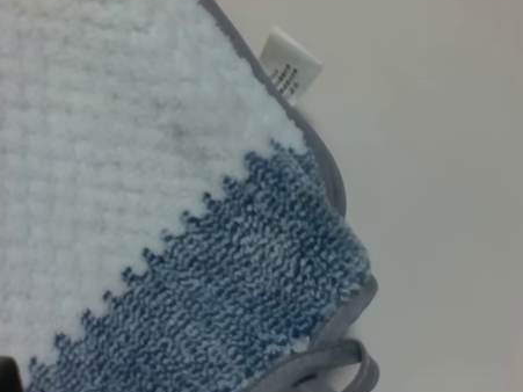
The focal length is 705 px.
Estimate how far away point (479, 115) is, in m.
0.278
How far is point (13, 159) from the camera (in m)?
0.192
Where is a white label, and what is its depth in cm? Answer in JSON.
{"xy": [291, 64], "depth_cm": 23.2}
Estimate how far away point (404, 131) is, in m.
0.265
